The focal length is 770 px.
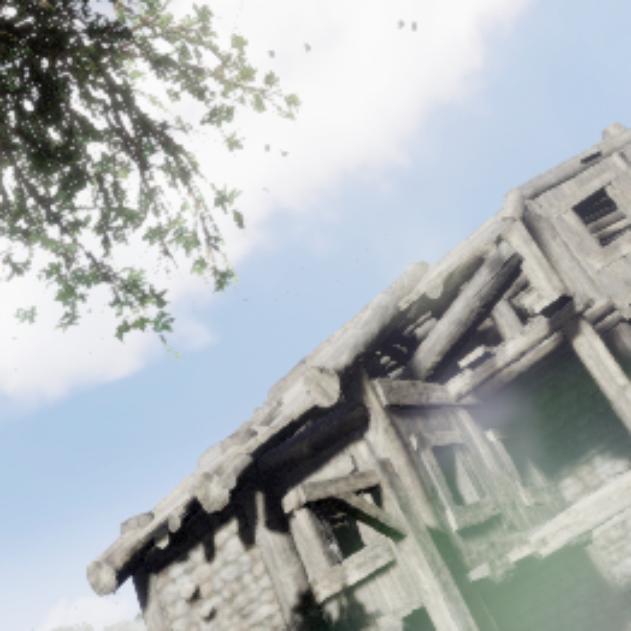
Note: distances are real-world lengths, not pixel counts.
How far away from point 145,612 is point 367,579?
3.96 meters

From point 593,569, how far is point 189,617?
21.9ft

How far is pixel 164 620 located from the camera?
12084mm

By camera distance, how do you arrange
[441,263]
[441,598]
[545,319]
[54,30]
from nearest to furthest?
1. [54,30]
2. [441,598]
3. [545,319]
4. [441,263]

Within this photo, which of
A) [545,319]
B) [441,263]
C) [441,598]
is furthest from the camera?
[441,263]

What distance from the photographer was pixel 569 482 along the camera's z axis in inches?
518

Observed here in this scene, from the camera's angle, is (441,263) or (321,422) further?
(441,263)

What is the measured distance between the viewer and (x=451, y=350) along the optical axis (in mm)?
12488

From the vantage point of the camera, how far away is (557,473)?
1332 centimetres

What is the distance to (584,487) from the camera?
1298 cm

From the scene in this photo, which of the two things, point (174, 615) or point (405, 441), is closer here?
point (405, 441)

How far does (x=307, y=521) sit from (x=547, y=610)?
17.6ft

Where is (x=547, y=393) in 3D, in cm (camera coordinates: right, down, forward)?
(433, 147, 1363)

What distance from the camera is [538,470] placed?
13.0 meters

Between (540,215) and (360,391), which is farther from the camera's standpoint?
(540,215)

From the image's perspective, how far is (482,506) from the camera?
10850mm

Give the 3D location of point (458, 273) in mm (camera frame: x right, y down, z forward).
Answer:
(2903, -794, 14926)

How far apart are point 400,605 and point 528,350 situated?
170 inches

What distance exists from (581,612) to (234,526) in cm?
625

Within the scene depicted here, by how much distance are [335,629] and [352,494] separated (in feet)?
10.2

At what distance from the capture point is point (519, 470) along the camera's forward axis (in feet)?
43.1

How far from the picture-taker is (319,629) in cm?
1036

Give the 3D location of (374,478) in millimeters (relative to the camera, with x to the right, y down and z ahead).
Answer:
(717, 1846, 8613)
